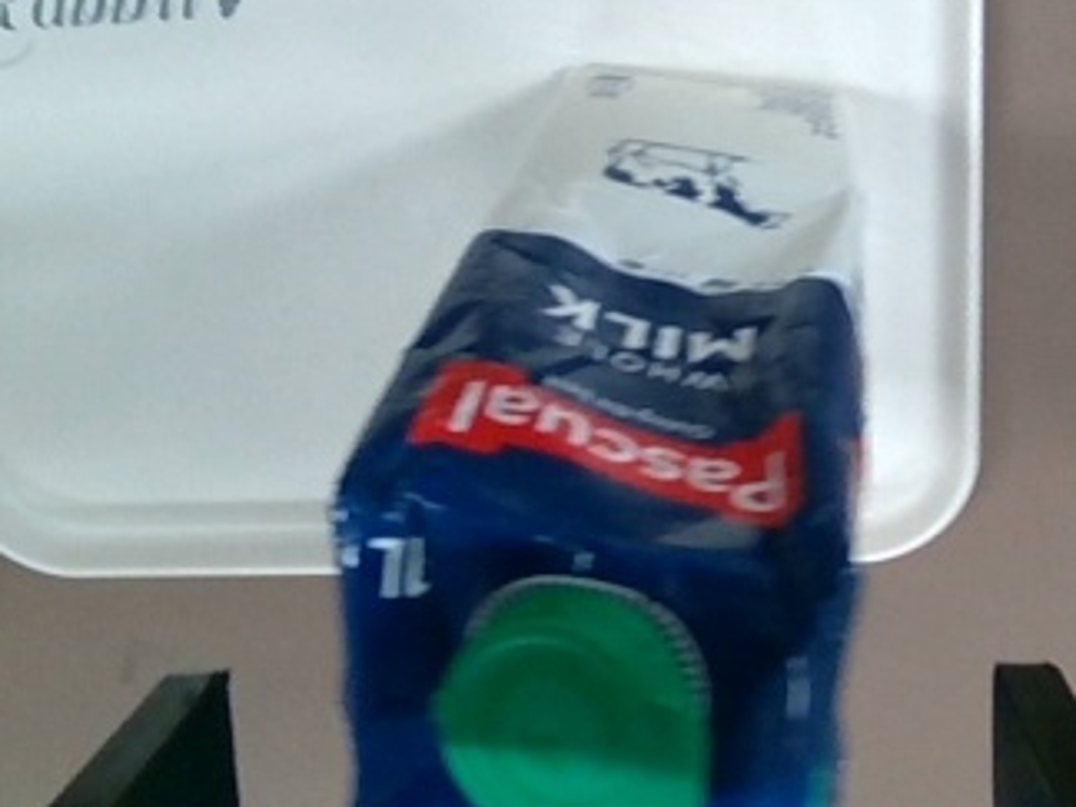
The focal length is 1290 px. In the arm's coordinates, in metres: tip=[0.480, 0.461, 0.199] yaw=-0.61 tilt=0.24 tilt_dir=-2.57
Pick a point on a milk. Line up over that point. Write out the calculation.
Milk: at (596, 652)
Spot straight below the gripper: (614, 688)
Offset right in the image ≈ -0.001 m
Offset up in the image ≈ 0.009 m
Image right, in the arm's axes = (cos(yaw), sin(yaw)) = (cos(-0.61), sin(-0.61)) = (0.820, -0.573)
Image up, in the arm's axes = (-sin(yaw), cos(yaw)) = (0.573, 0.820)
Move = offset right · image right + offset up · image up = -0.001 · (0.820, -0.573) + 0.009 · (0.573, 0.820) = (0.004, 0.008) m
Goal = tip + move = (0.480, 0.461) + (0.004, 0.008) = (0.484, 0.469) m
Distance to move = √(0.004² + 0.008²) = 0.009 m
Lined up to begin with (within 0.02 m)? 0.009 < 0.02, so yes
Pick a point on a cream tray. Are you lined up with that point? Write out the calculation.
Cream tray: at (131, 220)
Spot straight below the gripper: (614, 688)
Offset right in the image ≈ -0.161 m
Offset up in the image ≈ -0.005 m, ignoring height (the point only appears above the landing spot because of the viewpoint)
Image right, in the arm's axes = (cos(yaw), sin(yaw)) = (cos(-0.61), sin(-0.61)) = (0.820, -0.573)
Image up, in the arm's axes = (-sin(yaw), cos(yaw)) = (0.573, 0.820)
Move = offset right · image right + offset up · image up = -0.161 · (0.820, -0.573) + (-0.005) · (0.573, 0.820) = (-0.135, 0.088) m
Goal = tip + move = (0.480, 0.461) + (-0.135, 0.088) = (0.345, 0.549) m
Distance to move = √((-0.135)² + 0.088²) = 0.161 m
Lined up (within 0.02 m)? 0.161 ≥ 0.02, so no
